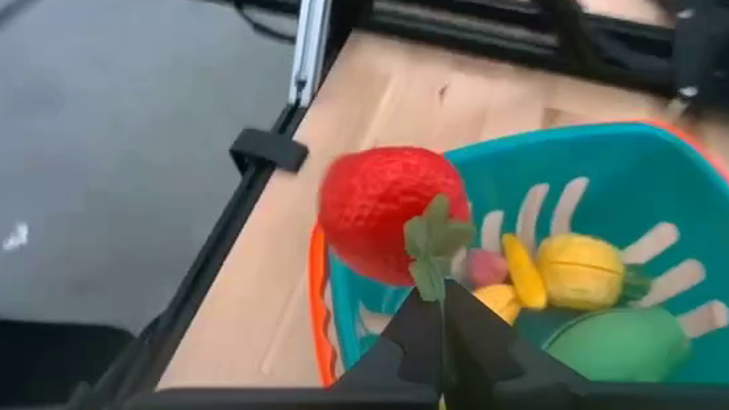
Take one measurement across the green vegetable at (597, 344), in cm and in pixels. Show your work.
True size ≈ 7.9 cm
Opposite edges: (543, 344), (688, 344)
Size in the image = 688 − 543 = 145 px
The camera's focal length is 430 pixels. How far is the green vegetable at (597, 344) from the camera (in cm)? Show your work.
Distance = focal length × true size ÷ size in the image = 430 × 7.9 ÷ 145 = 23.4 cm
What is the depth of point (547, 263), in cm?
27.0
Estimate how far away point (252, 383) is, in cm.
26.3
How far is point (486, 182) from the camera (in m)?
0.248
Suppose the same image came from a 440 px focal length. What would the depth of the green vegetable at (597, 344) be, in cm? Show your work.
Distance = focal length × true size ÷ size in the image = 440 × 7.9 ÷ 145 = 24.0 cm
